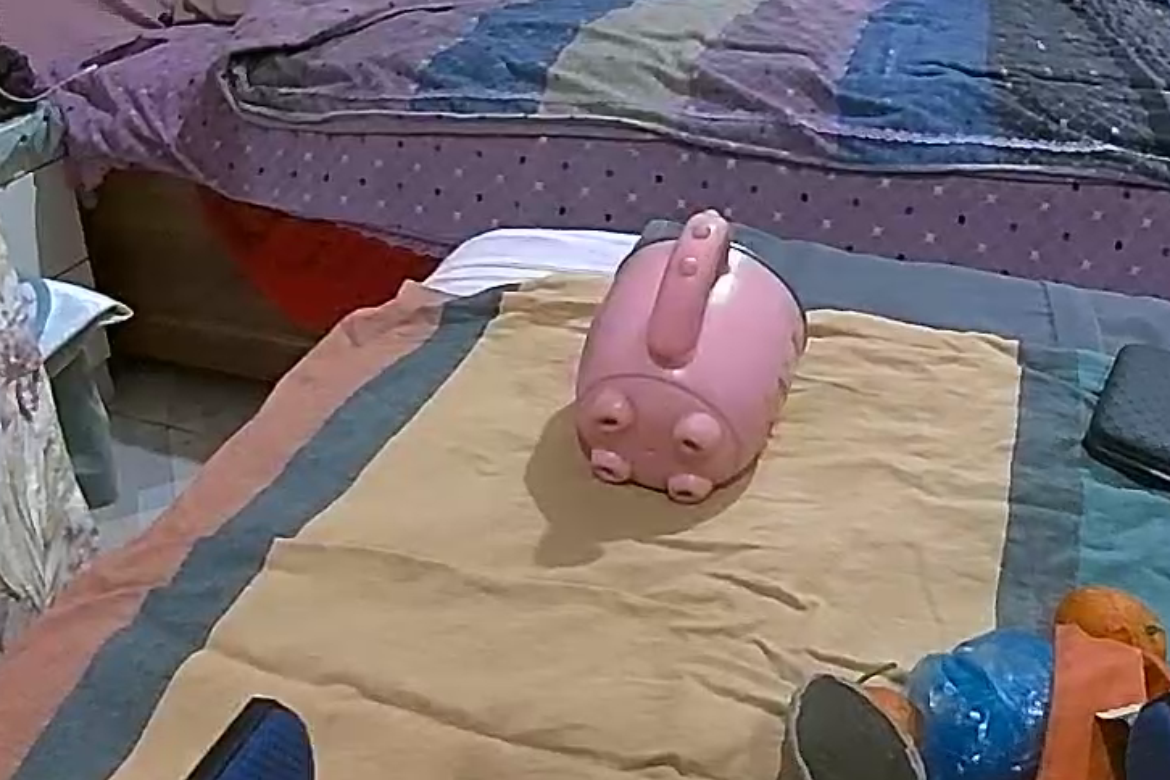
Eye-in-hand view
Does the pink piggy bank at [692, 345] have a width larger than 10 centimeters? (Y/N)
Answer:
N
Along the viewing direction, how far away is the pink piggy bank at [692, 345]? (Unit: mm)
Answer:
319
